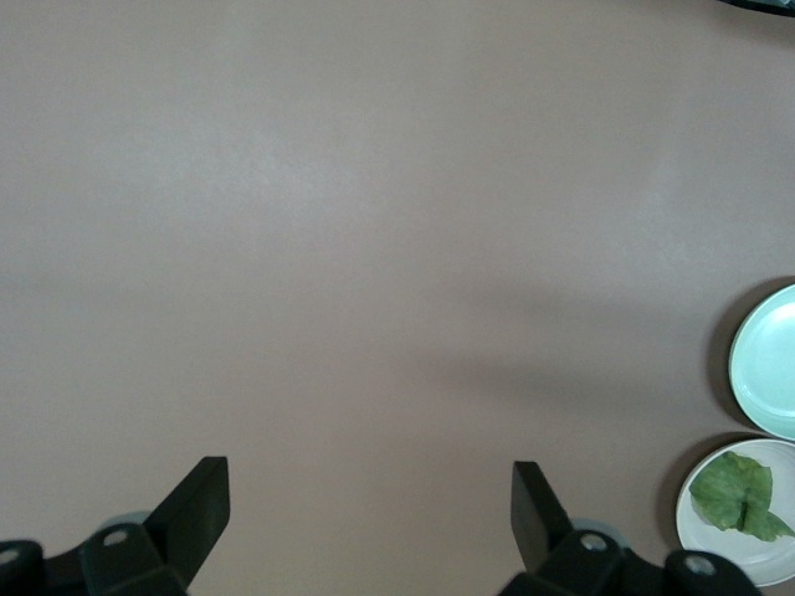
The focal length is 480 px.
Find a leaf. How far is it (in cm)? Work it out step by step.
Position in the image: (742, 496)
Edge pixels: (719, 456), (749, 534)
Size in pixels = sqrt((749 - 719)**2 + (534 - 456)**2) = 84 px
Real size ~ 10.8 cm
Distance = focal length * real size / size in pixels = 480 * 10.8 / 84 = 61.7 cm
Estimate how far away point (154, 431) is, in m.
0.612
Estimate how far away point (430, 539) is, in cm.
62.8
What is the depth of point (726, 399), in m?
0.596
